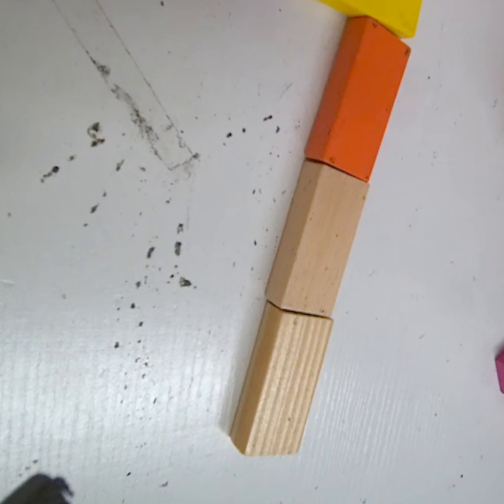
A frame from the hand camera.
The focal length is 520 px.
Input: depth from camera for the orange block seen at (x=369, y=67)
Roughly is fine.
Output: ~22 centimeters
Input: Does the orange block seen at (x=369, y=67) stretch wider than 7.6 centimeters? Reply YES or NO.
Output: NO
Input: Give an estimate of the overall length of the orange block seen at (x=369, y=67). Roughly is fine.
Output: ~6 centimeters
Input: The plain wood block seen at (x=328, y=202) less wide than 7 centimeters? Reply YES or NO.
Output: YES
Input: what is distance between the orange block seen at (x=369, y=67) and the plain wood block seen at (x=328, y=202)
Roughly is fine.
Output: ~6 centimeters
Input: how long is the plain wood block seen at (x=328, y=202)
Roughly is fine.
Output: ~6 centimeters
